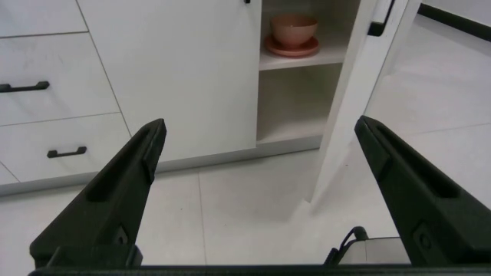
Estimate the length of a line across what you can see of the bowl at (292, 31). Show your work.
Real size ≈ 12.5 cm
Edges: (271, 31), (314, 31)
Size in pixels = 314 - 271 = 43 px
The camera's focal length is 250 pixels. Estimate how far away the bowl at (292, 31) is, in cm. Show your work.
Distance = focal length · real size / size in pixels = 250 · 12.5 / 43 = 72.7 cm
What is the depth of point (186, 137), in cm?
77.4
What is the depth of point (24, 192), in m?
0.87
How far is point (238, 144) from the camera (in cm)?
83.4
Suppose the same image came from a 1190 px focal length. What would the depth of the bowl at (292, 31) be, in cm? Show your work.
Distance = focal length · real size / size in pixels = 1190 · 12.5 / 43 = 345.9 cm
